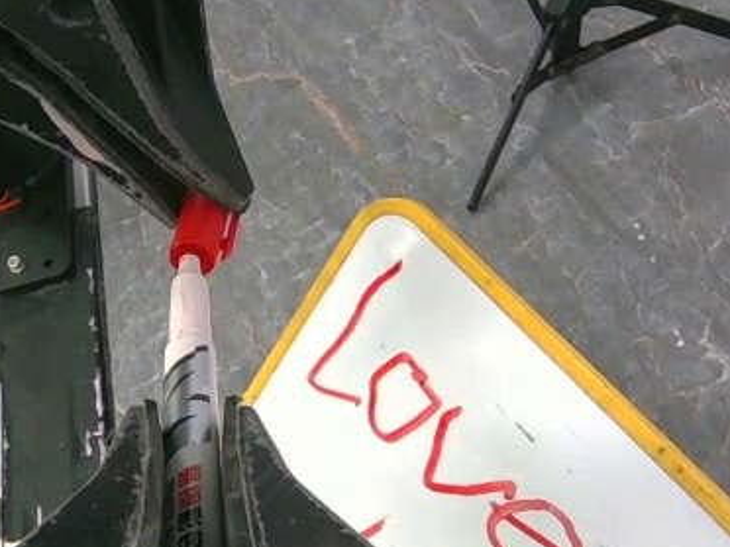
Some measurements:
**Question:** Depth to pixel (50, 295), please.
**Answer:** In camera coordinates, pixel (50, 295) has a depth of 49 cm.

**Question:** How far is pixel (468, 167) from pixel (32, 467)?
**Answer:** From pixel (468, 167) to pixel (32, 467) it is 30 cm.

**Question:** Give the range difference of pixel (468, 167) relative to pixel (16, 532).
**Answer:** The additional distance from the camera to pixel (468, 167), beyond pixel (16, 532), is 8 cm.

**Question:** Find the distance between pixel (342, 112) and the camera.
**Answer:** The distance from the camera to pixel (342, 112) comes out to 53 cm.

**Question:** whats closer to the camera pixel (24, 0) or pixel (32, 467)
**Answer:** Out of pixel (24, 0) and pixel (32, 467), closest to the camera is pixel (24, 0).

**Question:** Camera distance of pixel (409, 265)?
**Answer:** The distance from the camera to pixel (409, 265) comes out to 30 cm.

